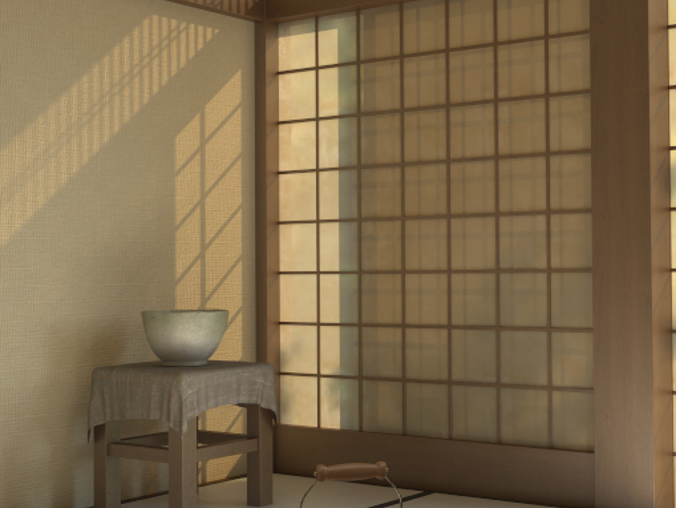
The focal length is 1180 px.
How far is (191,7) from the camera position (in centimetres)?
559

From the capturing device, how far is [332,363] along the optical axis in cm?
571

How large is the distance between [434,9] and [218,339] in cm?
179

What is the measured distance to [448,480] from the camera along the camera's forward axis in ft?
17.2

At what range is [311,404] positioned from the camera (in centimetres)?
579

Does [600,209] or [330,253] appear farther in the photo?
[330,253]

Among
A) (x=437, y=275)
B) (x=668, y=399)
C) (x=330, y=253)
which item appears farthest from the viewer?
(x=330, y=253)

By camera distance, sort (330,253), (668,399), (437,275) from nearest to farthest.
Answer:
(668,399) → (437,275) → (330,253)

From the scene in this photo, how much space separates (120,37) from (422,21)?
135 cm

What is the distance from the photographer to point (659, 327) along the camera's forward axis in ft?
15.2

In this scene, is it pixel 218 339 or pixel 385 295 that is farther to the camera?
pixel 385 295

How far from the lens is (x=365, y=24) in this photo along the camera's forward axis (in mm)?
5600

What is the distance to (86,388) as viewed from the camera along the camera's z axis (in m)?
5.09

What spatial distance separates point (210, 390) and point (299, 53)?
1.93 m

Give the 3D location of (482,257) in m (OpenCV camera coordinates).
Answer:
(0.64, 0.01, 5.18)

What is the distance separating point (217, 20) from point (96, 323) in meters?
1.60

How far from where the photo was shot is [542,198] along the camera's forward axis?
499cm

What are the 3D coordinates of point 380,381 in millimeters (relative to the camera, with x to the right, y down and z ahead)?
(201, 594, 5531)

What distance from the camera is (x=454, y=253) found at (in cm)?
527

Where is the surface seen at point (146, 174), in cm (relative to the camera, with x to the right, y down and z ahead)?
(-85, -35, 536)

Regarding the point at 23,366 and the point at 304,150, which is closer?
the point at 23,366

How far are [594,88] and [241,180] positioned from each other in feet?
6.23

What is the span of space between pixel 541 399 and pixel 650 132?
1232 mm
